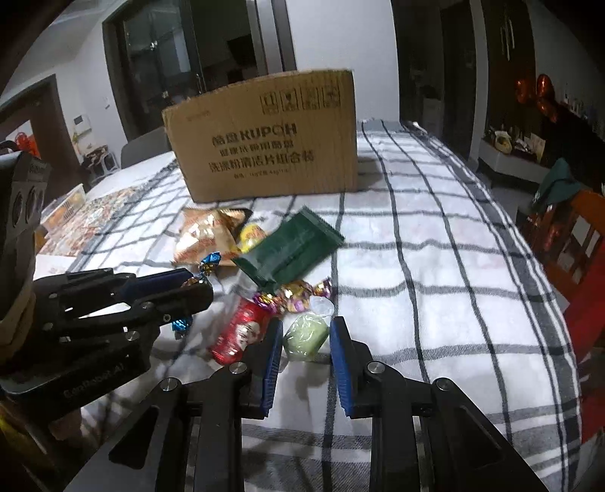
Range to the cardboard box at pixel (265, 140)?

approximately 0.233 meters

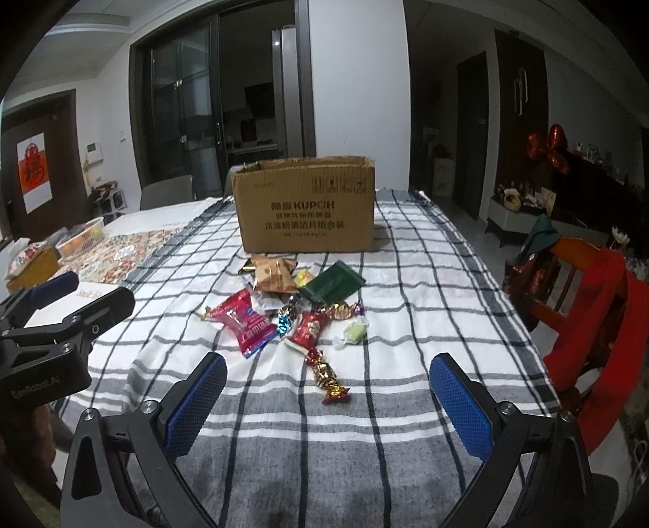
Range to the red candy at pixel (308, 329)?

approximately 0.262 meters

